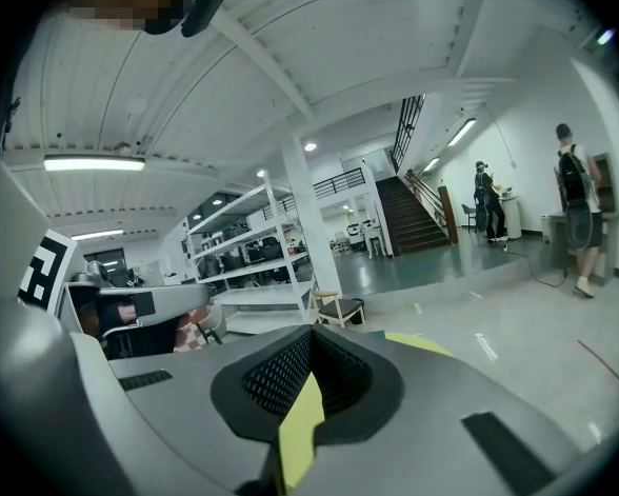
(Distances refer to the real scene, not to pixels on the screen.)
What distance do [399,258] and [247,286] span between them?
2932 mm

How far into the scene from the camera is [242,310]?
9.209 ft

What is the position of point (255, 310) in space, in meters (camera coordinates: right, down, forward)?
(-0.975, 1.115, 2.676)

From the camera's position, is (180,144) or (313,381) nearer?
(313,381)

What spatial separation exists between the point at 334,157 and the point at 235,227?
6031mm

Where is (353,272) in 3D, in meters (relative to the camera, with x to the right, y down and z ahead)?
(0.841, 0.472, 2.972)

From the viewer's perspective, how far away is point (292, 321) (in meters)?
1.99

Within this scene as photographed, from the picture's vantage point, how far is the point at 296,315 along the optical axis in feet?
7.02

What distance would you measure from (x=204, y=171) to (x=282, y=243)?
1.91 m

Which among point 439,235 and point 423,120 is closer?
point 423,120

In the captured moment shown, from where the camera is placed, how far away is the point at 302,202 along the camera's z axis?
1911mm

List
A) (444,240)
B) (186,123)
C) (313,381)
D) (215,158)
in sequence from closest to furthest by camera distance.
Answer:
(313,381)
(186,123)
(215,158)
(444,240)

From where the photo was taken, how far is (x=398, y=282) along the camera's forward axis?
1890mm

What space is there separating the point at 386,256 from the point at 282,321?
2625 millimetres

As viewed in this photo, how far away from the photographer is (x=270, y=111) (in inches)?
61.06

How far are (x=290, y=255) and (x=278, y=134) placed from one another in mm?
1634

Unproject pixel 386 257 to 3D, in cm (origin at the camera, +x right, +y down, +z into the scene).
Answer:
(170.1, 21.5, 326.0)

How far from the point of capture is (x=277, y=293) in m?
1.99

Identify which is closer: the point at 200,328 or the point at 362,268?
the point at 200,328

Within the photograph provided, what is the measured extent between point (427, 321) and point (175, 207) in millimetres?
4706

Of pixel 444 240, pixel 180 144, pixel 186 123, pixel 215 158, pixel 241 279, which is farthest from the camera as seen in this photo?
pixel 241 279

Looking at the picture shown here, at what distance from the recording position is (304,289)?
6.198ft

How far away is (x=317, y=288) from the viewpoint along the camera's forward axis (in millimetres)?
2001
